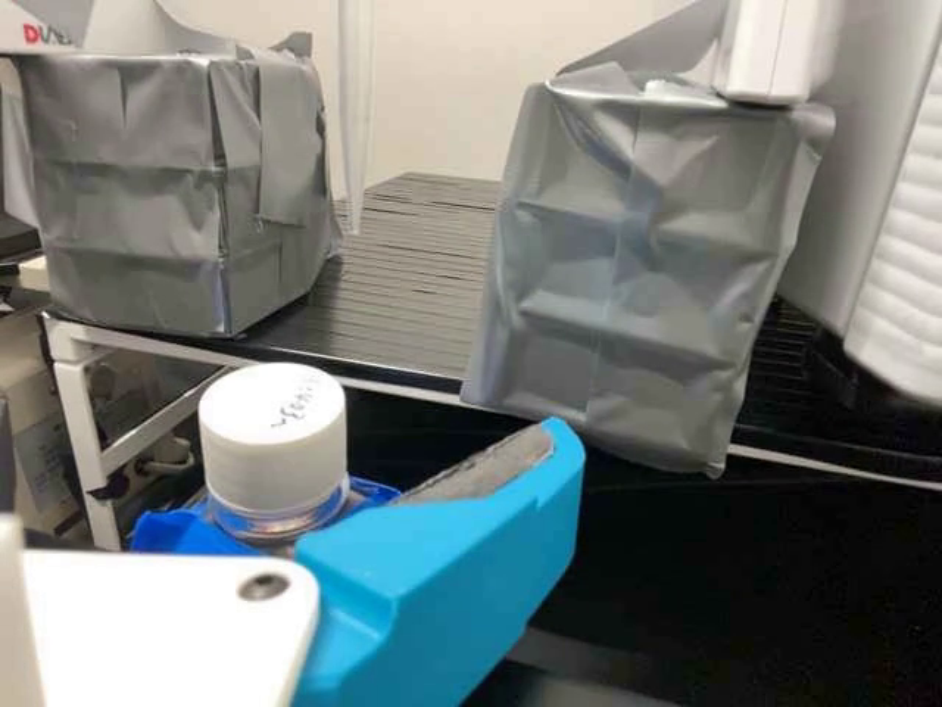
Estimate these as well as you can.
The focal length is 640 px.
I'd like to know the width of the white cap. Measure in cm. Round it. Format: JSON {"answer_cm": 4}
